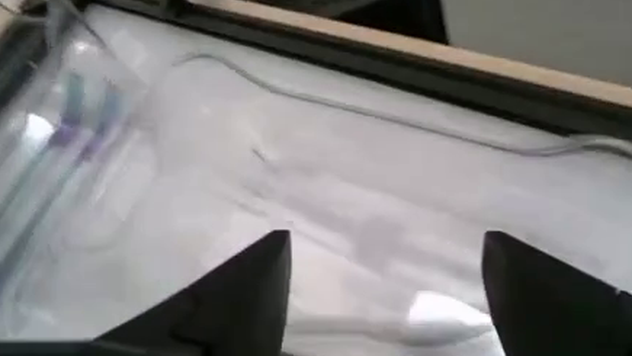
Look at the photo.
The surface at (378,32) lies at roughly 348 mm from the camera.
The distance of the surface at (86,189) from the surface at (215,240) is about 146 mm.
The segment joining the surface at (350,122) and the surface at (6,199) has a length of 322 mm.
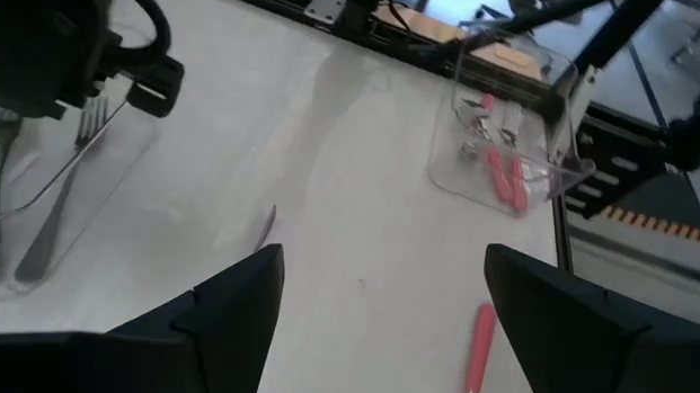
The surface at (171,271) lies at roughly 334 mm from the camera.
The distance of the surface at (368,304) from the surface at (226,177) is about 212 mm.
The segment joining the surface at (45,146) and the surface at (490,301) has a length of 517 mm.
